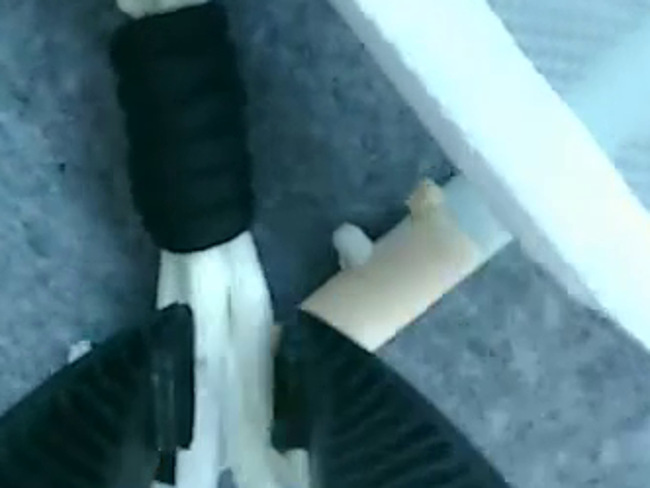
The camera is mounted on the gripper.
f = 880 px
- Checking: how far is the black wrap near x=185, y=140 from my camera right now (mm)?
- ~121 mm
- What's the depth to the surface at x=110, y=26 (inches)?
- ~4.9 in
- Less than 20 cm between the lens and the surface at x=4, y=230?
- Yes
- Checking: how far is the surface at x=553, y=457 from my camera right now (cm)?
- ~14.3 cm
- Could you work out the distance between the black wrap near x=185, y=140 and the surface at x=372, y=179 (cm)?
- ~2.9 cm
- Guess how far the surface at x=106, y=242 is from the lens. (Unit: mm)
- ~133 mm
